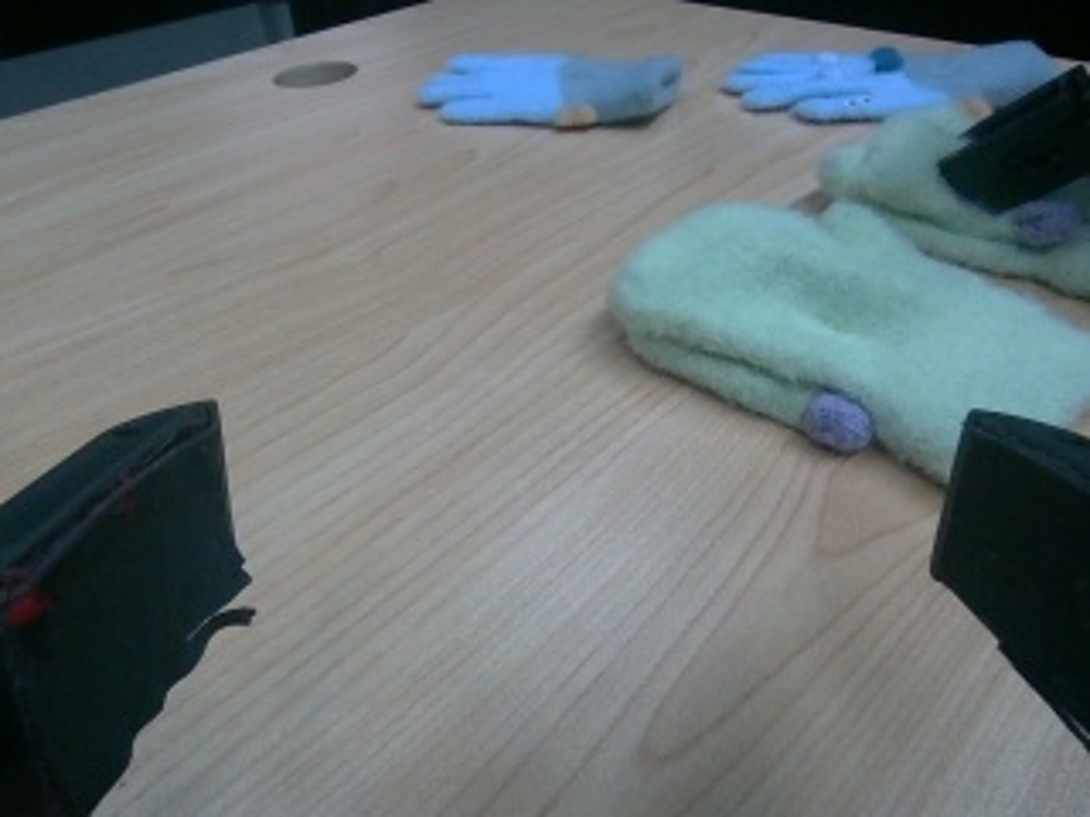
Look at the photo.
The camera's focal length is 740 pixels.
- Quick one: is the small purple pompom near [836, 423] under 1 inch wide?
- Yes.
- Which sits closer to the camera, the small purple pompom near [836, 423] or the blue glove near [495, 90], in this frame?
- The small purple pompom.
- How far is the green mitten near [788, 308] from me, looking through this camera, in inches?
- About 7.3 inches.
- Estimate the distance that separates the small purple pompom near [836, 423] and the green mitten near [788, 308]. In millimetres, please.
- About 34 millimetres.
